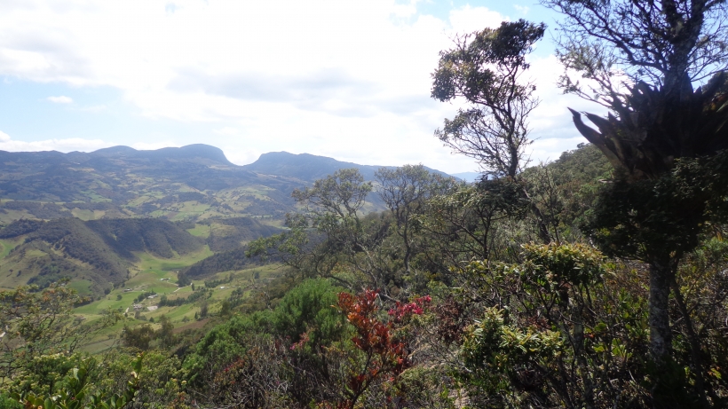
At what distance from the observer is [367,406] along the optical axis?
6.35m

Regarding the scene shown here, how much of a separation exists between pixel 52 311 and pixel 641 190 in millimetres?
24589

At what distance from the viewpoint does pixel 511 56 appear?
9.19 meters

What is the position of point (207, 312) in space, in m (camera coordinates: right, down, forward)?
(-32.99, 22.80, 67.69)

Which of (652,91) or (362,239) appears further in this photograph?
(362,239)

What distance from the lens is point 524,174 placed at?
9883mm

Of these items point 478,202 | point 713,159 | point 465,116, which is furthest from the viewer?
point 465,116

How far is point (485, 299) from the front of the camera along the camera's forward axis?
535 cm

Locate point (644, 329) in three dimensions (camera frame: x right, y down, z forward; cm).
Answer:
(435, 194, 498)

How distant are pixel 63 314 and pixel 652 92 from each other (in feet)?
83.1

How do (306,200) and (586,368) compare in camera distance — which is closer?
(586,368)

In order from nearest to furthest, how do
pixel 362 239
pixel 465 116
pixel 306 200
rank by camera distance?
pixel 465 116
pixel 362 239
pixel 306 200

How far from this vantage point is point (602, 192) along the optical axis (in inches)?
180

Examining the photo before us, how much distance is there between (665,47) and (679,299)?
384 cm

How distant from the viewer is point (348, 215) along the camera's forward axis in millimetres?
23891

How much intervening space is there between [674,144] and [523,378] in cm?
390

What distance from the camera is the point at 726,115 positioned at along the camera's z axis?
408 centimetres

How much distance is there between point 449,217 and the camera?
1116 centimetres

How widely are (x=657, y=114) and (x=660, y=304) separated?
102 inches

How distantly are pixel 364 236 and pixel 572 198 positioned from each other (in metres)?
12.3

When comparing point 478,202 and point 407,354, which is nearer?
point 407,354

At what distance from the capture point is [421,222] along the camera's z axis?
11805mm

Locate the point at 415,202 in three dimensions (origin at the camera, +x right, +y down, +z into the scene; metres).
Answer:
(4.70, -0.16, 29.12)
